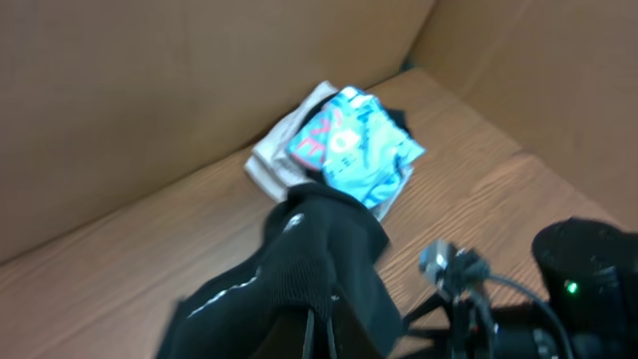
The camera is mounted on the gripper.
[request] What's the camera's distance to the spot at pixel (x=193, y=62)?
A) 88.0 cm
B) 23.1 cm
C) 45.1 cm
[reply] C
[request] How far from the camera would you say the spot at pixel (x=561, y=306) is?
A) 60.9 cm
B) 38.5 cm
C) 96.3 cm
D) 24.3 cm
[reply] D
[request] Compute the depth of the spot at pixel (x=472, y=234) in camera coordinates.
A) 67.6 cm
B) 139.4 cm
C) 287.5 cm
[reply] A
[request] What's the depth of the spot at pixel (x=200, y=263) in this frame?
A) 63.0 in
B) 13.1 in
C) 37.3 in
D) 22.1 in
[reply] D
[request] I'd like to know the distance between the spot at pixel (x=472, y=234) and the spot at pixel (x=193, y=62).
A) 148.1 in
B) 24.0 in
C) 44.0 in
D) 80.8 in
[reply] B
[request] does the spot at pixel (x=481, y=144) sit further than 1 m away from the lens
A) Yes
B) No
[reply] B
